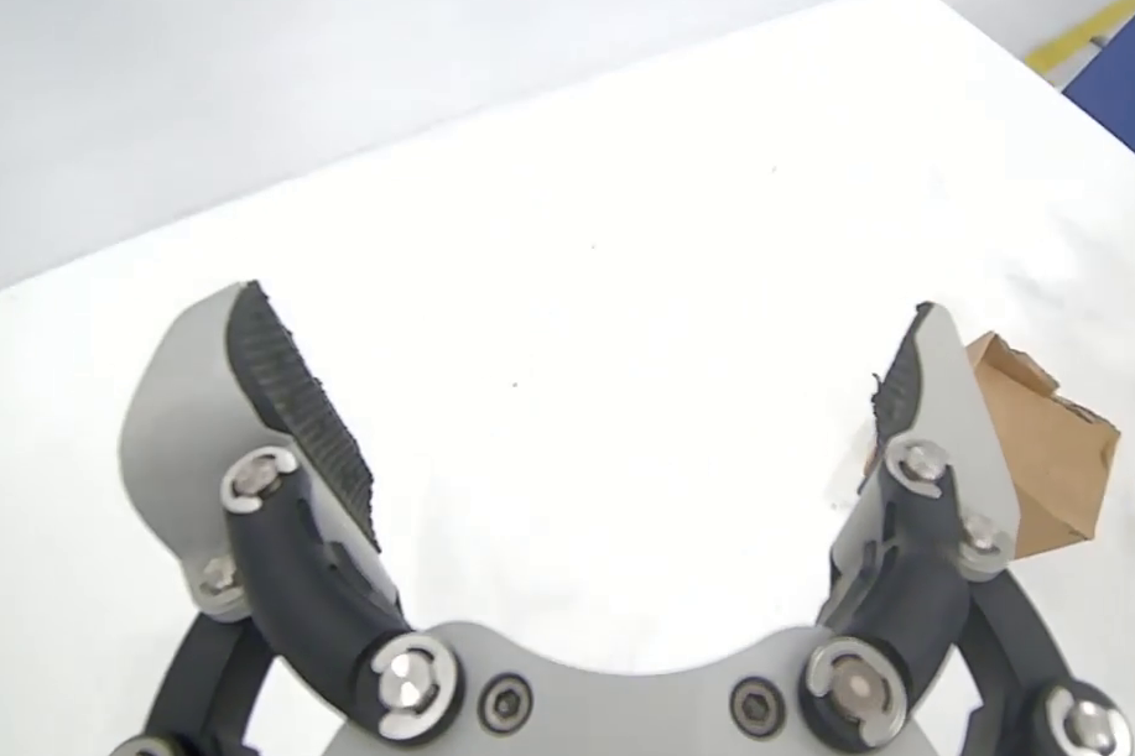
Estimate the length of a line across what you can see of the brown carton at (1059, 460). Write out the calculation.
Physical size ≈ 8.9 cm
Endpoints: (1036, 364), (1079, 541)
Size in the image = sqrt((1079 - 1036)^2 + (541 - 364)^2) = 182 px
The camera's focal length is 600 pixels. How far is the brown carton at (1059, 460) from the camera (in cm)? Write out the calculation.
Depth = focal length * physical size / size in the image = 600 * 8.9 / 182 = 29.3 cm
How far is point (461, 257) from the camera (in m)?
0.363
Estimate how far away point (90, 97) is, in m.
1.121
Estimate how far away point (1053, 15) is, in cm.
235.5
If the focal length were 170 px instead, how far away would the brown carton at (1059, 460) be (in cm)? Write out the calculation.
Depth = focal length * physical size / size in the image = 170 * 8.9 / 182 = 8.3 cm
